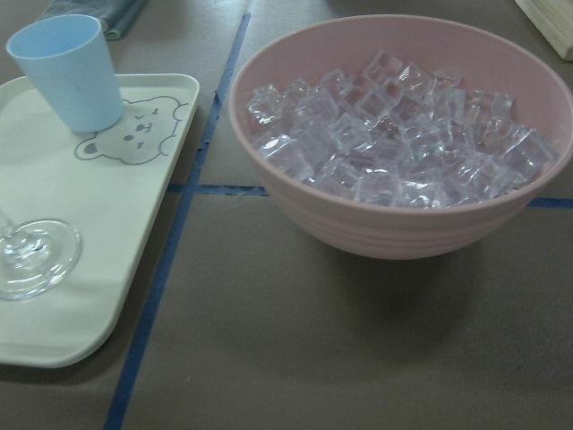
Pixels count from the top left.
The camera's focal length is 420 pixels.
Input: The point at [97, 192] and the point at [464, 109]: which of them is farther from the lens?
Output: The point at [97, 192]
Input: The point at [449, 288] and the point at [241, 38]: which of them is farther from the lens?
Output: The point at [241, 38]
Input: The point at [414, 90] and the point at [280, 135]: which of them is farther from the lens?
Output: The point at [414, 90]
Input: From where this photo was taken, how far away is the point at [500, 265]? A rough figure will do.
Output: ~278 mm
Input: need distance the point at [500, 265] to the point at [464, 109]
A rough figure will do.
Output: ~110 mm
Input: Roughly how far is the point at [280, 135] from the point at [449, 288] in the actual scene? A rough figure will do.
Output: ~148 mm
